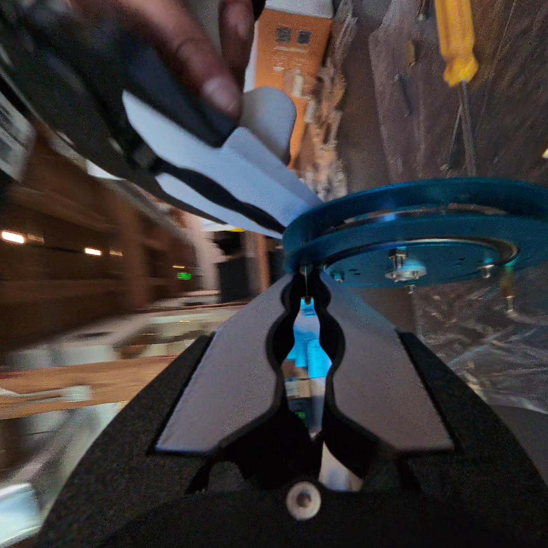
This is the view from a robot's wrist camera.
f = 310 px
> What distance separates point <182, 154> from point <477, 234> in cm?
12.3 cm
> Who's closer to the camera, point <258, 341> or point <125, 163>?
Point <258, 341>
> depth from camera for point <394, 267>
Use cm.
13.0 cm
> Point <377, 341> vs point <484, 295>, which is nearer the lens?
Point <377, 341>
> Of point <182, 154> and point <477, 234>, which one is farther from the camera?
Point <182, 154>
